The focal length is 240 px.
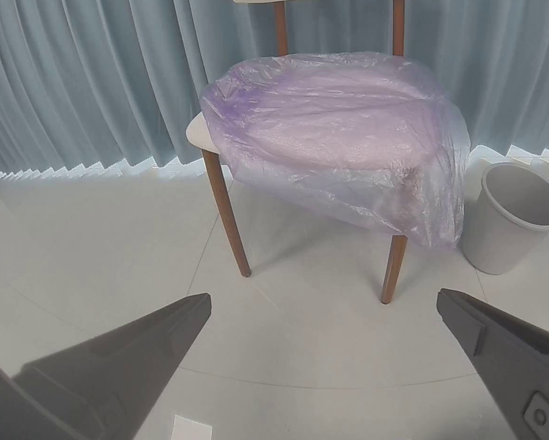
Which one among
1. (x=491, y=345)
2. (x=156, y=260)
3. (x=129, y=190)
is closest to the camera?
(x=491, y=345)

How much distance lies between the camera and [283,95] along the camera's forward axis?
0.323 m

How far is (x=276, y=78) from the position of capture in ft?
1.165

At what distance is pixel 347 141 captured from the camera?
0.249 metres

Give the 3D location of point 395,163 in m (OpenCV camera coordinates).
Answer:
(0.126, -0.056, 0.228)

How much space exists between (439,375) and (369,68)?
24.34 inches

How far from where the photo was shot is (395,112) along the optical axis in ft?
0.870

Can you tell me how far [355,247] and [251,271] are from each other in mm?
285

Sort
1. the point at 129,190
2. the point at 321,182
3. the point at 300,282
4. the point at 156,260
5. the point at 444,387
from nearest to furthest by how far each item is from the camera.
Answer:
the point at 321,182, the point at 444,387, the point at 300,282, the point at 156,260, the point at 129,190

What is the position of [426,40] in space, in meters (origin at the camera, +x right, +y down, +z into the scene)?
(0.422, -0.503, 0.482)

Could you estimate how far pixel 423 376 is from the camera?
1.318 feet

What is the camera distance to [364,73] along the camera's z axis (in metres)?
0.343

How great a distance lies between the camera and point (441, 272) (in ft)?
1.764

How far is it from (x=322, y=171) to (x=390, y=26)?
1.850 ft

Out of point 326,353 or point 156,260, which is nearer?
point 326,353

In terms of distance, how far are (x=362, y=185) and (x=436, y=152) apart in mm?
100

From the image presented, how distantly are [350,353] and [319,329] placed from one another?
85mm

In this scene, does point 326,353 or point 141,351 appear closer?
point 141,351

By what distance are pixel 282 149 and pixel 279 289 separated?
0.423 metres

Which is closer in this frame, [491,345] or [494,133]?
[491,345]

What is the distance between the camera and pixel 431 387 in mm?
381

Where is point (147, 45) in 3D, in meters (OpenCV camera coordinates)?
(-0.464, -0.561, 0.665)

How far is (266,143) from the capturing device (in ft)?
0.878
